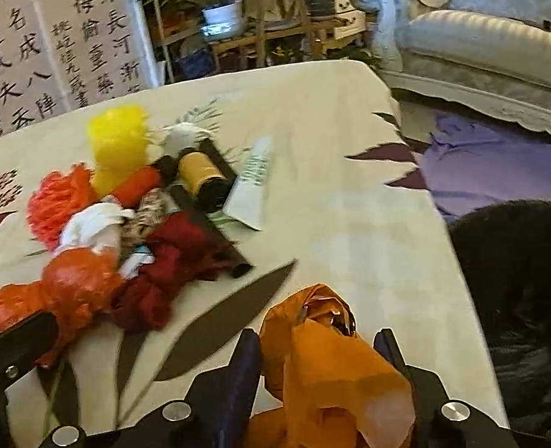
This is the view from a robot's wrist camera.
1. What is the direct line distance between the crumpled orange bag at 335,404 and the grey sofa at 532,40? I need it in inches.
64.9 inches.
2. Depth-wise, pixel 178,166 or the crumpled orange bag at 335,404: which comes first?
The crumpled orange bag at 335,404.
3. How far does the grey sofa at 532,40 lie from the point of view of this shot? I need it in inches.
44.4 inches.
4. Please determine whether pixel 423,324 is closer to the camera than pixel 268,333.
No.
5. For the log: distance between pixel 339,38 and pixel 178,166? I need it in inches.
103.4 inches.
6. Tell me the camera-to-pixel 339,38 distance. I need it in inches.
98.3 inches.
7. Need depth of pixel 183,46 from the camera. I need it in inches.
59.4 inches.
